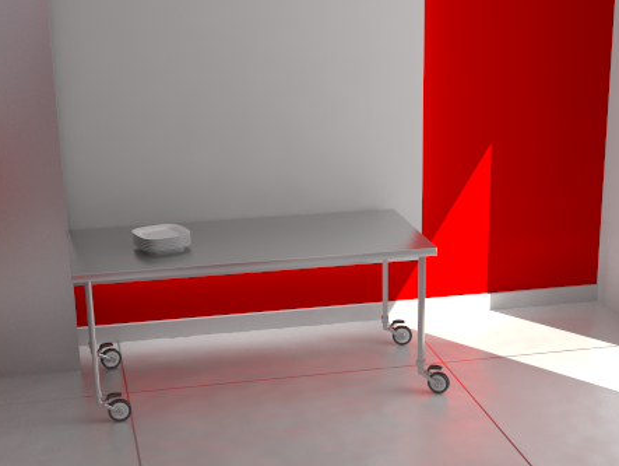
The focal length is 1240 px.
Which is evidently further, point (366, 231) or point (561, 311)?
point (561, 311)

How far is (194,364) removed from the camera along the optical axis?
234 inches

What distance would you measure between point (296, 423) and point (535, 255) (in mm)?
2004

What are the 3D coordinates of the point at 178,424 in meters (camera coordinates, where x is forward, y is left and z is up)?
(5.27, 0.56, -0.82)

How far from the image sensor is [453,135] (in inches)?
251

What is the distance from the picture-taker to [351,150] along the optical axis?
19.6ft

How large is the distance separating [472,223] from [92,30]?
220 centimetres

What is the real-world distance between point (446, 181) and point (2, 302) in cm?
230

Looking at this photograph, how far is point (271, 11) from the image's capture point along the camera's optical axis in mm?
5732

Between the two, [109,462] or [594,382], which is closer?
[109,462]

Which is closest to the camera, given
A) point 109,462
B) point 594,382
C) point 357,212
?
point 109,462

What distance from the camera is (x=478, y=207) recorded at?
6504 millimetres

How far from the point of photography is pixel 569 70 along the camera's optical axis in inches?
252

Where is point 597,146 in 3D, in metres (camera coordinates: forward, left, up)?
(6.55, -1.52, 0.46)

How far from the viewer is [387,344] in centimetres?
616

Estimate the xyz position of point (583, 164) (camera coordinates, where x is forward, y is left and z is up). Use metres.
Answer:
(6.56, -1.45, 0.36)

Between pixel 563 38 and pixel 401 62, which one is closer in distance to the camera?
pixel 401 62

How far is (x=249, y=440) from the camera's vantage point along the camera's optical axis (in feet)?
16.7

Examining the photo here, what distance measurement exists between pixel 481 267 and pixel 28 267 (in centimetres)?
236

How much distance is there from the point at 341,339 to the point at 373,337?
0.16 m

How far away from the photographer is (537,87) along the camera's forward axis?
6.40m

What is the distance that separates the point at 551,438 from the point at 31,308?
96.5 inches

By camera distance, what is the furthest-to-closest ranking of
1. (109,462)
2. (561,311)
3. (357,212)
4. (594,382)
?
(561,311) → (357,212) → (594,382) → (109,462)
